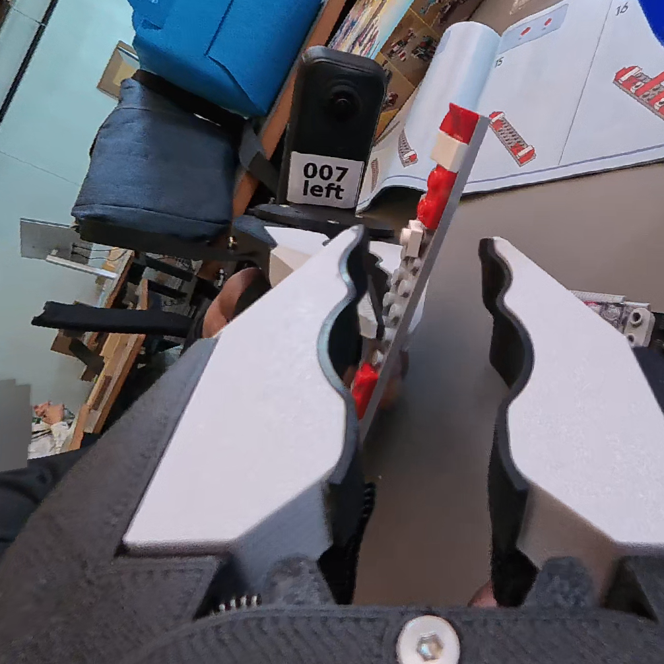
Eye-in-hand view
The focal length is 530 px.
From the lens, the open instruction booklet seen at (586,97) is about 24.1cm away.
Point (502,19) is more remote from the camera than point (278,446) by 26.9cm.
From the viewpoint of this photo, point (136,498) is 7.6cm away.
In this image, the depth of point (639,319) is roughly 15.5cm.
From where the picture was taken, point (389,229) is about 26.3cm away.
